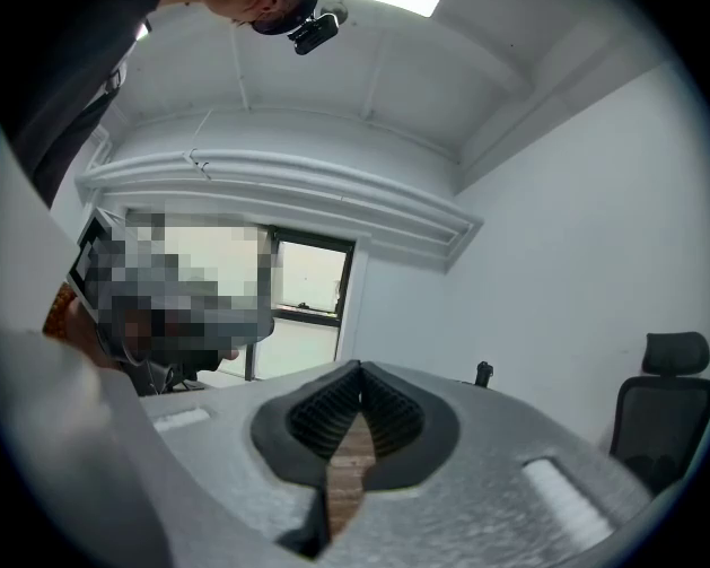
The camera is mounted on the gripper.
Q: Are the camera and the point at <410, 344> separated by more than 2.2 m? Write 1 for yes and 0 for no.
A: 0
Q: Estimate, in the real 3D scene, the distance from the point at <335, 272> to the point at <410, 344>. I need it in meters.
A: The actual distance between the point at <335, 272> and the point at <410, 344> is close to 1.19 m.
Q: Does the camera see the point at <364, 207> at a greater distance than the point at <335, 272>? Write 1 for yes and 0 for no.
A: 0
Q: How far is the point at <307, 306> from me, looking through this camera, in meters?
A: As far as I can tell, the point at <307, 306> is 2.07 m from the camera.
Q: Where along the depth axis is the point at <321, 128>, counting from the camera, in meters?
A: The estimated depth of the point at <321, 128> from the camera is 1.50 m.
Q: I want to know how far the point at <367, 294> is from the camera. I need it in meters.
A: The distance from the camera to the point at <367, 294> is 1.68 m.
